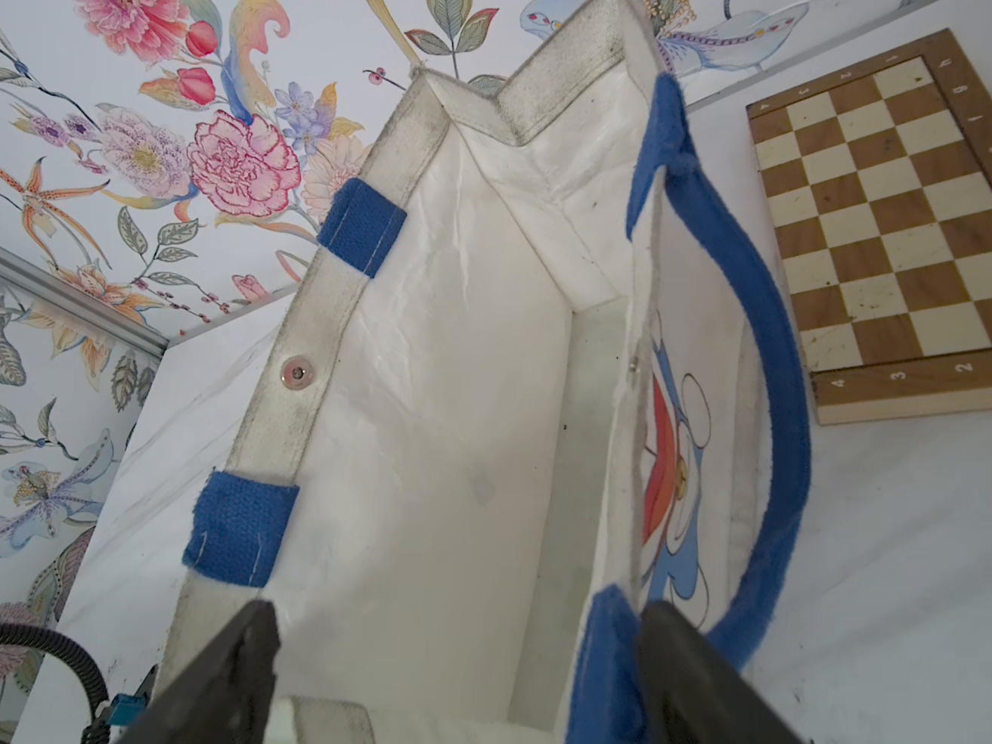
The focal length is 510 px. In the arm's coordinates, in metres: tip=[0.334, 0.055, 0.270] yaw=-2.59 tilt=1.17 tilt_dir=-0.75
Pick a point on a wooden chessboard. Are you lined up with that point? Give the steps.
Wooden chessboard: pixel (952, 301)
Going straight down, the gripper lands at: (715, 708)
Offset right in the image: about 0.168 m
Offset up in the image: about 0.163 m
Image right, in the arm's axes = (cos(yaw), sin(yaw)) = (cos(-2.59), sin(-2.59)) = (-0.852, -0.524)
Image up, in the arm's axes = (-sin(yaw), cos(yaw)) = (0.524, -0.852)
Move = offset right * image right + offset up * image up = 0.168 * (-0.852, -0.524) + 0.163 * (0.524, -0.852) = (-0.058, -0.227) m
Goal = tip + move = (0.334, 0.055) + (-0.058, -0.227) = (0.276, -0.172) m
Length of the move = sqrt((-0.058)^2 + (-0.227)^2) = 0.234 m
Lined up (within 0.02 m)? 0.234 >= 0.02, so no
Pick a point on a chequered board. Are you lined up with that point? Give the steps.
Chequered board: pixel (906, 266)
Going straight down, the gripper lands at: (715, 708)
Offset right in the image: about 0.160 m
Offset up in the image: about 0.189 m
Image right, in the arm's axes = (cos(yaw), sin(yaw)) = (cos(-2.59), sin(-2.59)) = (-0.852, -0.524)
Image up, in the arm's axes = (-sin(yaw), cos(yaw)) = (0.524, -0.852)
Move = offset right * image right + offset up * image up = 0.160 * (-0.852, -0.524) + 0.189 * (0.524, -0.852) = (-0.037, -0.245) m
Goal = tip + move = (0.334, 0.055) + (-0.037, -0.245) = (0.297, -0.190) m
Length of the move = sqrt((-0.037)^2 + (-0.245)^2) = 0.248 m
Lined up (within 0.02 m)? 0.248 >= 0.02, so no
